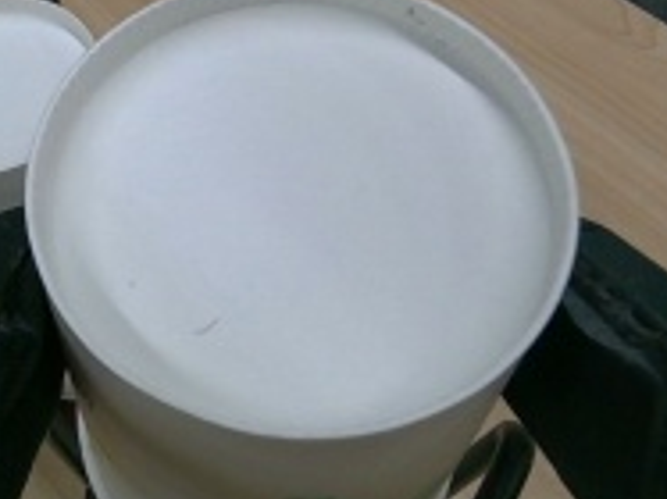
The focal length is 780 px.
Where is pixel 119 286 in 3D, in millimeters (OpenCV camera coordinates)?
(-22, 4, 77)

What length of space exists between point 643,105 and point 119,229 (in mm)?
327

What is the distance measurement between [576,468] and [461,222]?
1.13 inches

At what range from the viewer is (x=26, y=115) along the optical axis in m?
0.16

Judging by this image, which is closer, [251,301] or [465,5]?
[251,301]

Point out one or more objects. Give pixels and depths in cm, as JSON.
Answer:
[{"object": "top paper cup", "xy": [301, 204], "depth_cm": 8.4}]

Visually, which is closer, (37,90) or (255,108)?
(255,108)

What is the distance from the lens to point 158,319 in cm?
7.7

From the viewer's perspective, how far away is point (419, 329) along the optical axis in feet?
0.26

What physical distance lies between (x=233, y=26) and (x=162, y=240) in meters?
0.03

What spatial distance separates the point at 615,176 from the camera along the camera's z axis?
340 mm

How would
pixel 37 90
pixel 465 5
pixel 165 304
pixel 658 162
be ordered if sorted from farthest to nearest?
1. pixel 465 5
2. pixel 658 162
3. pixel 37 90
4. pixel 165 304

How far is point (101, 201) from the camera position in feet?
0.27

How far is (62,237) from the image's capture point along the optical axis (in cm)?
7.8

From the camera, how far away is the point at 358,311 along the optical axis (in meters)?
0.08

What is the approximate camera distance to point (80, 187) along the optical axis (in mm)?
81

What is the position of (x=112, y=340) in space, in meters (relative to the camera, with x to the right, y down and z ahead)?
(-0.022, 0.009, 0.074)

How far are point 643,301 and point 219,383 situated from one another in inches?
1.63
